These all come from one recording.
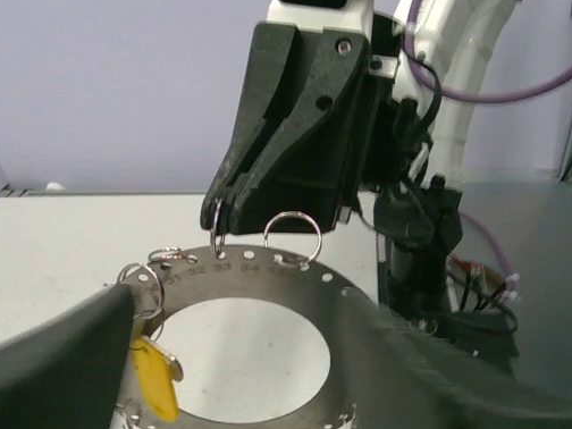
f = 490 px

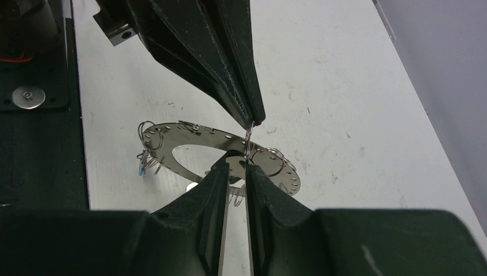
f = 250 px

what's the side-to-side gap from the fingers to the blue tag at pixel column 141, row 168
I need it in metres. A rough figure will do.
Left 0.12 m
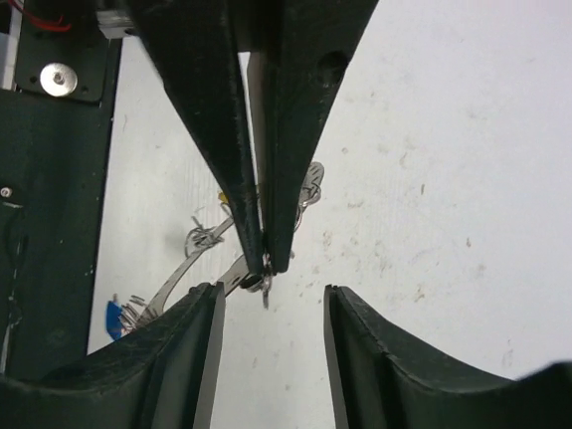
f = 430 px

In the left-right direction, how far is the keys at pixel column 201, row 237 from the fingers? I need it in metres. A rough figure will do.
Left 0.07 m
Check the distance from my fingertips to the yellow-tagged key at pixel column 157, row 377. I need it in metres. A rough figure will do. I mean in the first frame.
0.04 m
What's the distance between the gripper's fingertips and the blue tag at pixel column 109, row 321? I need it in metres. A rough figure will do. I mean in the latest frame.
0.29 m
